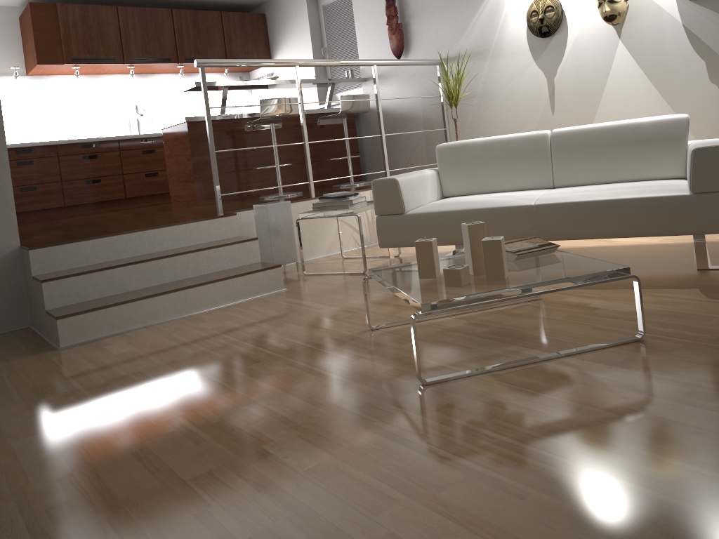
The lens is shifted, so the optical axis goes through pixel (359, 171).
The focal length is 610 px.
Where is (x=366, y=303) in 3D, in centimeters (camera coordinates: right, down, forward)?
(3, 54, 252)

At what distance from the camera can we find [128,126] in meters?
7.15

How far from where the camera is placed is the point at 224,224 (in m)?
3.90

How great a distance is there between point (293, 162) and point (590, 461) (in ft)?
16.0

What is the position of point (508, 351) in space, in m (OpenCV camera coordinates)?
(0.50, 0.61, 2.08)

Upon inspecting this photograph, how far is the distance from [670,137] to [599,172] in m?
0.40

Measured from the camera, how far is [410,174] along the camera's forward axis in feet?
11.8

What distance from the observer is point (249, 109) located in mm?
8343

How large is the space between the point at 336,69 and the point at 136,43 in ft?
7.35

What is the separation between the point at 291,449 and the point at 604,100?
3.57m

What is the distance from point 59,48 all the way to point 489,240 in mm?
5786

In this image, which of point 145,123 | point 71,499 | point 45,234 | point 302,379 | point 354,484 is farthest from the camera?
point 145,123

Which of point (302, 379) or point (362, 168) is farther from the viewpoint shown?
point (362, 168)

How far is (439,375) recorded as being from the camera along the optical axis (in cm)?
194

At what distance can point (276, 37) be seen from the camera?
7705 mm

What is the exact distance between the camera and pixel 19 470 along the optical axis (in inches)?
64.1

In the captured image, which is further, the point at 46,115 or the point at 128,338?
the point at 46,115

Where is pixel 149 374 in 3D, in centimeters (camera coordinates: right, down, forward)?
(-79, 76, 231)

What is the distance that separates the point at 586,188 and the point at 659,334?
130cm

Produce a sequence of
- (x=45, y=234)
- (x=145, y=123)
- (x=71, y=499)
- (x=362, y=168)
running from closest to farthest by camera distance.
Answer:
(x=71, y=499), (x=45, y=234), (x=362, y=168), (x=145, y=123)

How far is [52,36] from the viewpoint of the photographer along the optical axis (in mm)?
6338

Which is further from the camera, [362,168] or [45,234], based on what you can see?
[362,168]

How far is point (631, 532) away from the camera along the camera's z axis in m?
1.09
